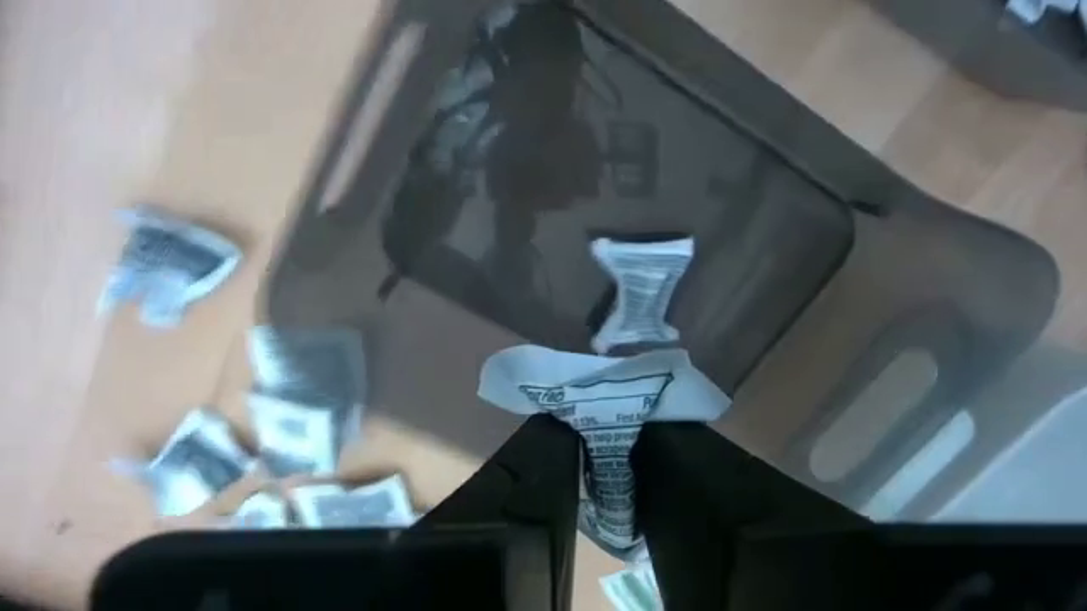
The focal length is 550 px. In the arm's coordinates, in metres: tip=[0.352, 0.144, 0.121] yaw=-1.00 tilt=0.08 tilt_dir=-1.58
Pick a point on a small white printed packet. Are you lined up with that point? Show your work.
Small white printed packet: pixel (598, 391)
Going straight down, the gripper lands at: (599, 406)
Gap right in the picture ≈ -0.004 m
Gap up in the picture ≈ 0.013 m
Picture right, in the arm's axes = (cos(yaw), sin(yaw)) = (cos(-1.00), sin(-1.00)) = (0.540, -0.841)
Picture up, in the arm's axes = (-sin(yaw), cos(yaw)) = (0.841, 0.540)
Move = gap right × picture right + gap up × picture up = -0.004 × (0.540, -0.841) + 0.013 × (0.841, 0.540) = (0.009, 0.010) m
Goal = tip + move = (0.352, 0.144) + (0.009, 0.010) = (0.361, 0.154) m
Distance to move = √(0.009² + 0.010²) = 0.013 m
Lined up (within 0.02 m)? 0.013 < 0.02, so yes
